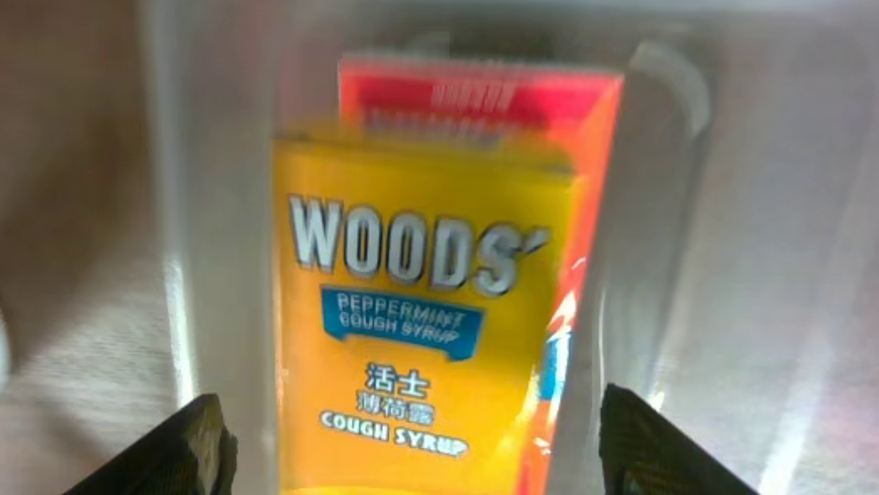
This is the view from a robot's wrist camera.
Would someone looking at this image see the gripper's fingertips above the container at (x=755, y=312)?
No.
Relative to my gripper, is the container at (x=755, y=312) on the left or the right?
Right.
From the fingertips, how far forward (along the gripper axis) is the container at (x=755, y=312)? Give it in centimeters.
8.0 centimeters.
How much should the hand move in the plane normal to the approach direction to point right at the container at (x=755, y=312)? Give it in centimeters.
Right 12.0 centimeters, down 3.0 centimeters.
